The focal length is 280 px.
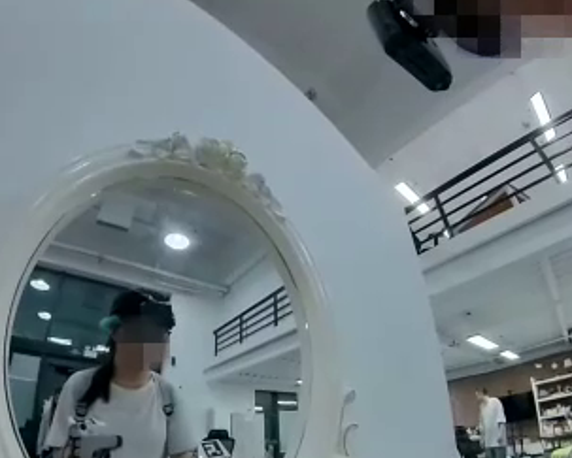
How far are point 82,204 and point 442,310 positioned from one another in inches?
157.01

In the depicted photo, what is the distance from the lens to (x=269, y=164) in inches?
27.50

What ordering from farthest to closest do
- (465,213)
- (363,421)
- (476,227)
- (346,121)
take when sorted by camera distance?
1. (346,121)
2. (465,213)
3. (476,227)
4. (363,421)

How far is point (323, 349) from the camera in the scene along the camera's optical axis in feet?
1.59

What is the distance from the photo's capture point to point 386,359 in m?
0.60

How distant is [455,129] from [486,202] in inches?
68.21

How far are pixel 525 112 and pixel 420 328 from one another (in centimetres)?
512.5

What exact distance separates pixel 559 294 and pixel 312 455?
189.23 inches

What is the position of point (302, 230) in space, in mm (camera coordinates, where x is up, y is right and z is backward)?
(-3, 37, -631)

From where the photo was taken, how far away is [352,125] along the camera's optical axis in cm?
456.0

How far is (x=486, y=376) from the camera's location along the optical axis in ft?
17.61

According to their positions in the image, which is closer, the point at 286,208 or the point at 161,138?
the point at 161,138

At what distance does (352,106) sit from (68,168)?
4.58 metres

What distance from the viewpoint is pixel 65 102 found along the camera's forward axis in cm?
45.1

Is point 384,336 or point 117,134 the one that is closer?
point 117,134

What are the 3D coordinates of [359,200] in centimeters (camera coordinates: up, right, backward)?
(10.2, 24.7, -97.9)

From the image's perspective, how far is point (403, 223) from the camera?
48.81 inches

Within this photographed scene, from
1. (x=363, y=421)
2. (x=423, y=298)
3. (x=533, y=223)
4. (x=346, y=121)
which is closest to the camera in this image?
(x=363, y=421)

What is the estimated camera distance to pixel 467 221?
3.17m

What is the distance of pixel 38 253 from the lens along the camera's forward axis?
12.10 inches

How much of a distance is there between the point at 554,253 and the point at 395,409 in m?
3.02

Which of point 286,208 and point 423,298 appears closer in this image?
point 286,208

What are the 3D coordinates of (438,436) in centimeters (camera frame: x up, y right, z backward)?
(-58.4, 46.6, -62.3)
